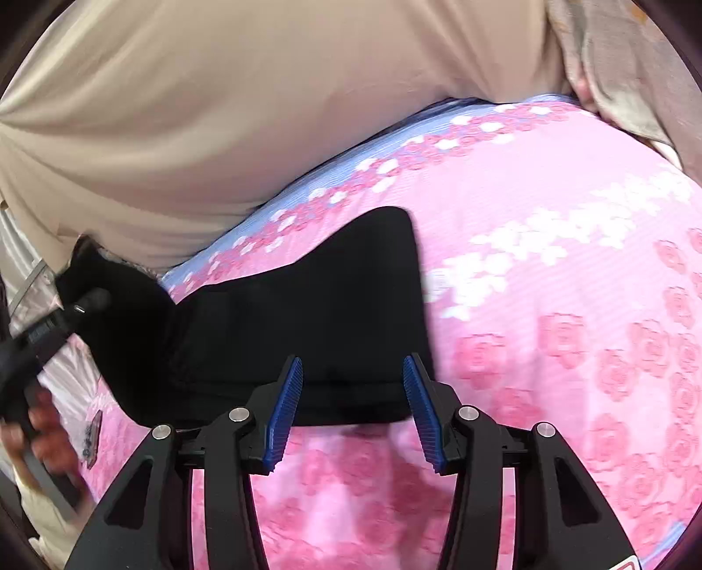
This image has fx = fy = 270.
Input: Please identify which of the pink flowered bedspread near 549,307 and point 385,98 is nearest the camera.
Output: the pink flowered bedspread near 549,307
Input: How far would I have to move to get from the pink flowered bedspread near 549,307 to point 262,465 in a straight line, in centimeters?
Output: 17.0 centimeters
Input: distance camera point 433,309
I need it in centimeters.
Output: 19.1 centimeters
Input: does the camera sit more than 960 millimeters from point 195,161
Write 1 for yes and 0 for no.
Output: 0
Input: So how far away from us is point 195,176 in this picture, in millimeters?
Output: 420 millimeters
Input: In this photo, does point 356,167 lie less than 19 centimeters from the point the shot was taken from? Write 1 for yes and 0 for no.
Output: 0
